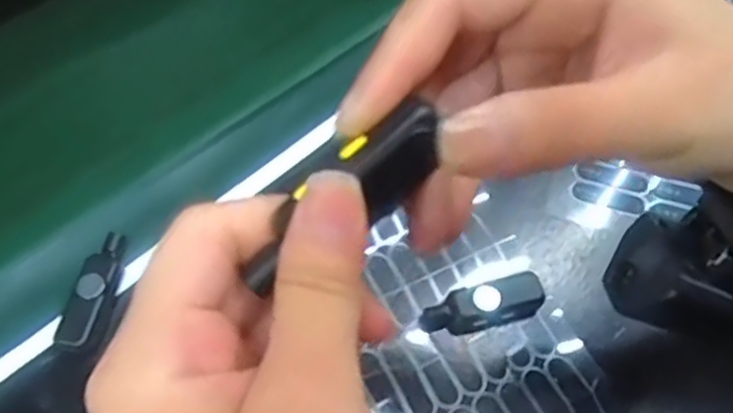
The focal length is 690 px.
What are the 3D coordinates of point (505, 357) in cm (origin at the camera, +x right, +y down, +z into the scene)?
(6.5, 7.0, 32.3)

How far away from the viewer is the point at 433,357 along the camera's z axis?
319 millimetres

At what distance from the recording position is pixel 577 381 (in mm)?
320

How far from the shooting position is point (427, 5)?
0.488 feet

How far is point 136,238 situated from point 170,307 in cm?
22.0

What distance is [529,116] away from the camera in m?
0.139

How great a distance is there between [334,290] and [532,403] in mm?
207

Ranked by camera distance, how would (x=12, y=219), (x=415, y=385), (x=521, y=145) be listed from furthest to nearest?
1. (x=12, y=219)
2. (x=415, y=385)
3. (x=521, y=145)

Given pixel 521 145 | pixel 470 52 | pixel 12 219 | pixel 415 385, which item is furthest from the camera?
pixel 12 219

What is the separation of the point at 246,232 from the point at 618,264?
0.130m

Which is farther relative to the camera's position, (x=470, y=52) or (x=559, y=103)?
(x=470, y=52)

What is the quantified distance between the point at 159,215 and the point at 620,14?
0.851ft

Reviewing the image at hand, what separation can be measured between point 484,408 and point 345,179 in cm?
20.2

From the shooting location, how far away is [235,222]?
15.3cm

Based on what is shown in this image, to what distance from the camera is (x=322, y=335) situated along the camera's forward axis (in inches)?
5.23

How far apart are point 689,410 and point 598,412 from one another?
0.138ft

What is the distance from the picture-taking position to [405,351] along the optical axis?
32.0 cm

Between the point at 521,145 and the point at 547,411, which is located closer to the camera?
the point at 521,145

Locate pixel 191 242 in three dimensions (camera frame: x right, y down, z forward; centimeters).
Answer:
(-3.7, 0.8, 14.5)

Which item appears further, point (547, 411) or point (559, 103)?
point (547, 411)

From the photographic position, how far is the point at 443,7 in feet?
0.490

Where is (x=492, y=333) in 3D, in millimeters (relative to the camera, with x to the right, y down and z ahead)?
(59, 60, 326)

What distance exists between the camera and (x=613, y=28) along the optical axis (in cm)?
15.4
